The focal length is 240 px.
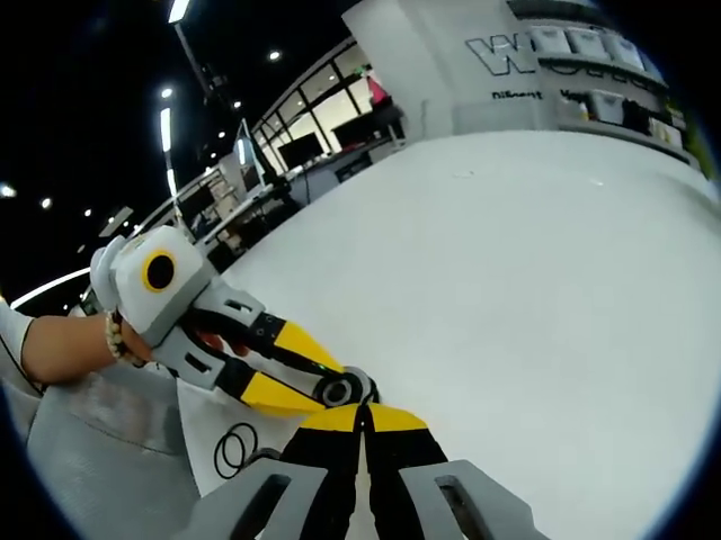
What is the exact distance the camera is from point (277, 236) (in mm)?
553

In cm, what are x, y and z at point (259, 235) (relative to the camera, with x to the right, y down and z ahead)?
(-143.1, -70.4, 301.8)

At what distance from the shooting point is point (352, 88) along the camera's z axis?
2.389 metres

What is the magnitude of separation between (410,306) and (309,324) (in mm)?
102

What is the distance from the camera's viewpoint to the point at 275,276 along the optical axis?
0.363 meters

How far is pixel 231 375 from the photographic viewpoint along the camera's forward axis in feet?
0.403

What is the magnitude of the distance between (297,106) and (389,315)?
4.287 meters

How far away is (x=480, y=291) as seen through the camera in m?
0.172

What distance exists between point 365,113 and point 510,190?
10.301 ft

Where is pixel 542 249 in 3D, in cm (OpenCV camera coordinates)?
(16.6, -3.5, 17.2)

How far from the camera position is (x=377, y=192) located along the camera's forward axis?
489 mm

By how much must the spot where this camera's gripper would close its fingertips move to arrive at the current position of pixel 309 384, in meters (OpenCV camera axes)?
(-0.046, 0.015, 0.046)

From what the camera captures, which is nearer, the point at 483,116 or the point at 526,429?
the point at 526,429

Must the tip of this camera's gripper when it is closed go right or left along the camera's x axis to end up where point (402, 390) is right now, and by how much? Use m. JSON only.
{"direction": "right", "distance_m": 0.021}

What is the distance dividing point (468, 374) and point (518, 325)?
50 mm

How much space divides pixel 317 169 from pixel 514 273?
201.4 centimetres

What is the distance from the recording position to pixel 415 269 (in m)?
0.229

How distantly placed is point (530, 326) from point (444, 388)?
0.234ft

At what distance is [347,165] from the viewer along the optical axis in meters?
1.912

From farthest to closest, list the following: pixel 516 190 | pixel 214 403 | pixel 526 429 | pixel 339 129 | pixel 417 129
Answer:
pixel 339 129
pixel 417 129
pixel 516 190
pixel 214 403
pixel 526 429

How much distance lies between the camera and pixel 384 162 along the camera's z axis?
2.605 feet

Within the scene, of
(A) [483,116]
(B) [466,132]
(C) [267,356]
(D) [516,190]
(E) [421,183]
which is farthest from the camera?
(B) [466,132]

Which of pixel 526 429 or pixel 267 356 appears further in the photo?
pixel 267 356

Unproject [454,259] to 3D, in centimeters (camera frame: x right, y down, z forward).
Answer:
(8.7, -2.6, 21.5)

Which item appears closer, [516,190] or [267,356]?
[267,356]

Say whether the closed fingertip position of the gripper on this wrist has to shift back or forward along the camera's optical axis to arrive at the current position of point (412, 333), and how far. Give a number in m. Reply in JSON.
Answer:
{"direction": "forward", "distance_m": 0.046}

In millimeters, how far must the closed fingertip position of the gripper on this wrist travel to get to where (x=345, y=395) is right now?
15
